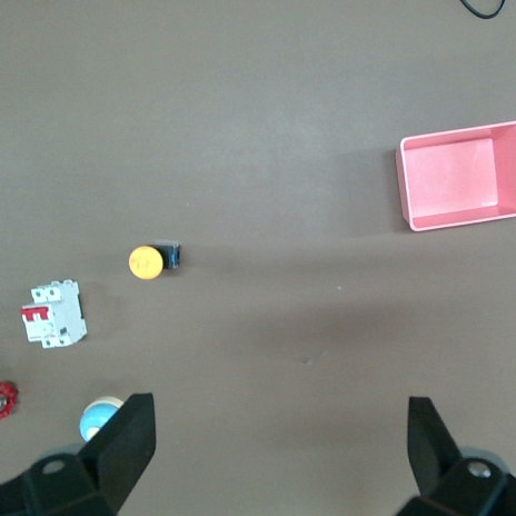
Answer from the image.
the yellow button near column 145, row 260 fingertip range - 15 inches
